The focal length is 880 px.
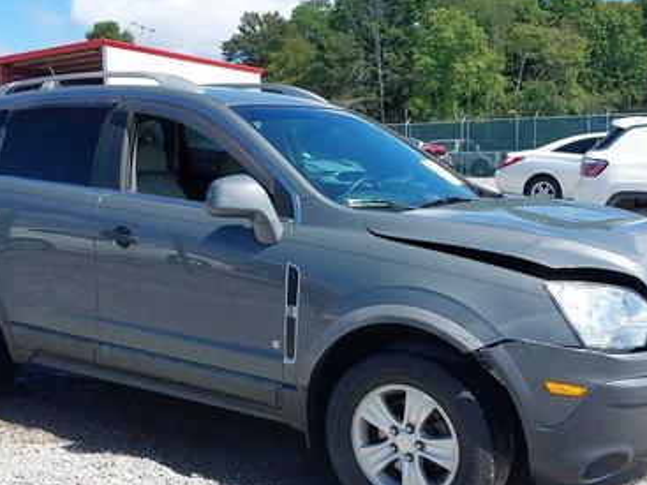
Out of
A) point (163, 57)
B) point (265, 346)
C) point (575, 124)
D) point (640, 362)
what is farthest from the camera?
point (575, 124)

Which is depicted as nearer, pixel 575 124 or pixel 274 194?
pixel 274 194

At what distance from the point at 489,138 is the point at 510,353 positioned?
3603 centimetres

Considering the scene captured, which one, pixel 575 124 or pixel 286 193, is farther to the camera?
pixel 575 124

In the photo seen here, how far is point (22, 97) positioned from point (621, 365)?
148 inches

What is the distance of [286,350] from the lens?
3868 millimetres

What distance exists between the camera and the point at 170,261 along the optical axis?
4.26m

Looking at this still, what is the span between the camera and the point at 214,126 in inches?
172

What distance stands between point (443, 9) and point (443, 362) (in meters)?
71.9

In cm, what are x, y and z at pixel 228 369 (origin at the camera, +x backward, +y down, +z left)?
(-409, 59, 45)

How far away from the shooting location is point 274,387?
3929 millimetres

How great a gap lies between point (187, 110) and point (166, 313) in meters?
1.04

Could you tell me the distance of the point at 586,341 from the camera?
3.30 metres

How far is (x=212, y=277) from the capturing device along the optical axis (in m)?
4.10

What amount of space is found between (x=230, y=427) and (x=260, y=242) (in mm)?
1484

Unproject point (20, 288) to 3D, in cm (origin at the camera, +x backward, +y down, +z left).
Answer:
(-488, 26, 170)

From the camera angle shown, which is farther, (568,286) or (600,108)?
(600,108)

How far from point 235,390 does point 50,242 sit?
1430mm

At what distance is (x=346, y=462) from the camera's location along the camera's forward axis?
12.2ft

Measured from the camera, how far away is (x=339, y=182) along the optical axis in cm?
420

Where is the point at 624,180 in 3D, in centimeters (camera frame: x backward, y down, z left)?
(-1007, -69, -339)

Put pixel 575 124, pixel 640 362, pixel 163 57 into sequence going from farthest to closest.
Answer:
pixel 575 124, pixel 163 57, pixel 640 362

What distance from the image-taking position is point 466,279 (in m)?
3.49
